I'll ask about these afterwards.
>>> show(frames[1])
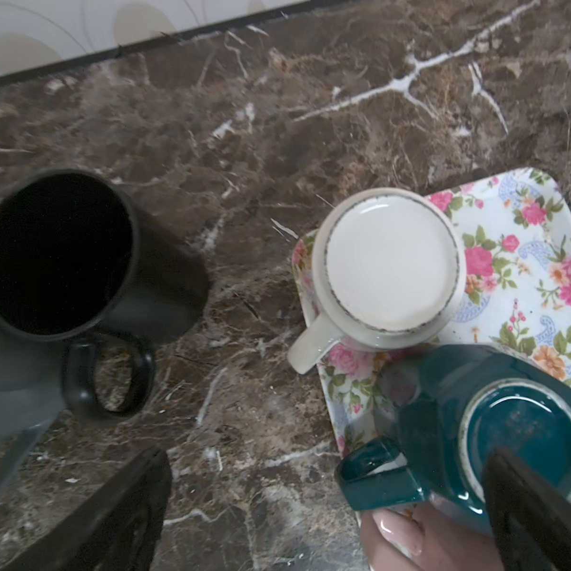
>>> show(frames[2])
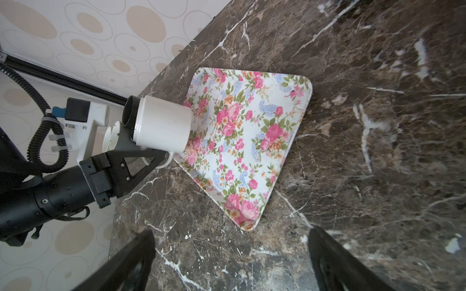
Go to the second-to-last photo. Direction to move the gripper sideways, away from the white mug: left.
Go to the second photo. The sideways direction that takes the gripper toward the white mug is left.
